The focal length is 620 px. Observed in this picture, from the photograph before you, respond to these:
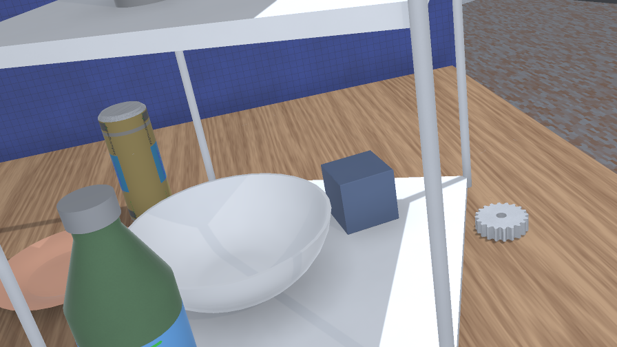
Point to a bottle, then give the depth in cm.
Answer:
(117,279), 32.5 cm

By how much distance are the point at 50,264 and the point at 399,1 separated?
0.52m

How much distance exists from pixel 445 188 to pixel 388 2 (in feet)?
1.29

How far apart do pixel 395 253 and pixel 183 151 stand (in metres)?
0.44

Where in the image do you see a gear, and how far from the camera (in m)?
[501,222], 0.574 m

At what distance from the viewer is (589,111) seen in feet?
7.43

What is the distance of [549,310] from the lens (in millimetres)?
479

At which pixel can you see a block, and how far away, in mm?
(360, 191), 585 mm

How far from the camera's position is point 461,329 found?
18.73 inches

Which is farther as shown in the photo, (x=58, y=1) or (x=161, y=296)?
(x=58, y=1)

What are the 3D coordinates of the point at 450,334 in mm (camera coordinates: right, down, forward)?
(82, 94, 358)

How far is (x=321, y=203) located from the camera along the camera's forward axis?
558 millimetres

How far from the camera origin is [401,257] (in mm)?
553

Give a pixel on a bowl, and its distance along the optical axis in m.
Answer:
(237, 237), 0.610 m

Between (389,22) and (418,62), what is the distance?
23mm

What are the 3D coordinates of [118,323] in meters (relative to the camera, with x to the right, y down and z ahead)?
(-0.100, 0.079, 0.324)

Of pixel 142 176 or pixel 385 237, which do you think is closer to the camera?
pixel 385 237

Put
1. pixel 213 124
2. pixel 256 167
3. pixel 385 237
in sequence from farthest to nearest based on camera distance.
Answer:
pixel 213 124 > pixel 256 167 > pixel 385 237

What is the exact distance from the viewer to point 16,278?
63.5 cm

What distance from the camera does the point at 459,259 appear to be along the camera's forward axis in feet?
1.76

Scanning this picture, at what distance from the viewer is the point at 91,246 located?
0.32 metres
